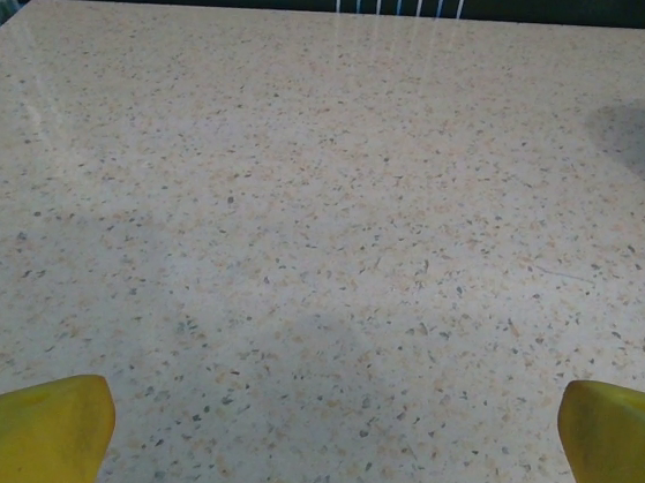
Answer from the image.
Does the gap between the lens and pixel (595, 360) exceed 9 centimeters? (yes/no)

Yes

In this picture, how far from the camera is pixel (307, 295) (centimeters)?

The depth is 20.6 centimeters.

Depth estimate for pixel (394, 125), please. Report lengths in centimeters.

Maybe 29.8 centimeters.

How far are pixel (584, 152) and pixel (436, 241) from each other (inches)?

The distance is about 5.3 inches.

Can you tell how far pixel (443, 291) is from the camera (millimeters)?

Somewhere near 209 millimeters.

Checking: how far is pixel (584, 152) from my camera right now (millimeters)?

283 millimeters from the camera.

